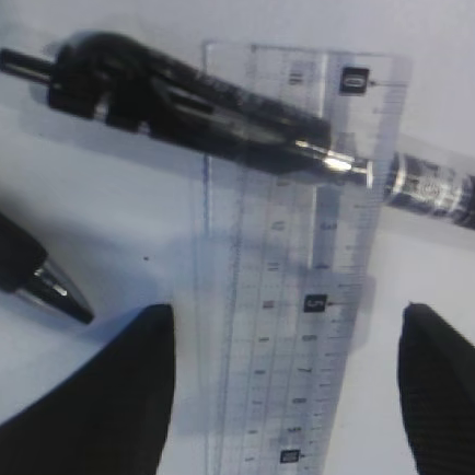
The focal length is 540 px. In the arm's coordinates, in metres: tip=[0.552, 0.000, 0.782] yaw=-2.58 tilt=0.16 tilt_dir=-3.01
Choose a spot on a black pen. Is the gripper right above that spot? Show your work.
Black pen: pixel (255, 122)
Going straight down, the gripper lands at: (284, 327)
Error right in the image ≈ -0.007 m
Error up in the image ≈ 0.051 m
Image right, in the arm's axes = (cos(yaw), sin(yaw)) = (cos(-2.58), sin(-2.58)) = (-0.846, -0.533)
Image up, in the arm's axes = (-sin(yaw), cos(yaw)) = (0.533, -0.846)
Move = error right × image right + error up × image up = -0.007 × (-0.846, -0.533) + 0.051 × (0.533, -0.846) = (0.033, -0.039) m
Target = tip + move = (0.552, 0.000) + (0.033, -0.039) = (0.585, -0.039) m
Distance to move = √(0.033² + (-0.039)²) = 0.051 m
Lined up (within 0.02 m)? 0.051 ≥ 0.02, so no
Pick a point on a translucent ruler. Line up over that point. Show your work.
Translucent ruler: pixel (288, 285)
Going straight down, the gripper lands at: (284, 327)
Error right in the image ≈ 0.000 m
Error up in the image ≈ 0.012 m
Image right, in the arm's axes = (cos(yaw), sin(yaw)) = (cos(-2.58), sin(-2.58)) = (-0.846, -0.533)
Image up, in the arm's axes = (-sin(yaw), cos(yaw)) = (0.533, -0.846)
Move = error right × image right + error up × image up = 0.000 × (-0.846, -0.533) + 0.012 × (0.533, -0.846) = (0.006, -0.010) m
Target = tip + move = (0.552, 0.000) + (0.006, -0.010) = (0.558, -0.010) m
Distance to move = √(0.006² + (-0.010)²) = 0.012 m
Lined up to begin with (within 0.02 m)? 0.012 < 0.02, so yes
